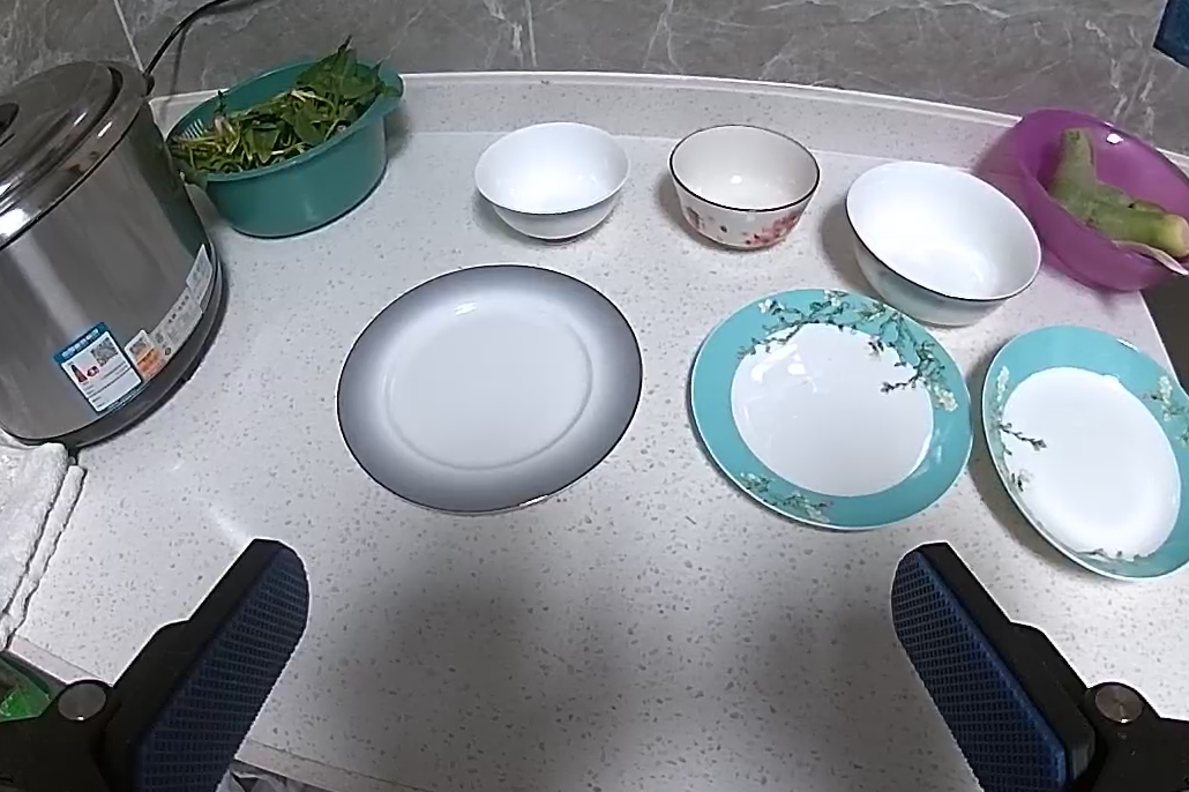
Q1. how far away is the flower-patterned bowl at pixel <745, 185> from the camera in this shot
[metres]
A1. About 0.535 m from the camera.

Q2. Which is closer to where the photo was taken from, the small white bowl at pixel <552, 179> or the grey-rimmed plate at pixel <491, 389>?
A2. The grey-rimmed plate is nearer the lens.

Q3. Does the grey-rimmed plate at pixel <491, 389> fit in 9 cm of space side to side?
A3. No.

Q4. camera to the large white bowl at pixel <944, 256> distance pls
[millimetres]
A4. 507 mm, roughly.

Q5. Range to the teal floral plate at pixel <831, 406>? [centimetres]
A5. 41.8 cm or so.

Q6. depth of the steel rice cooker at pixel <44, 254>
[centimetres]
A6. It's 32.4 cm away.

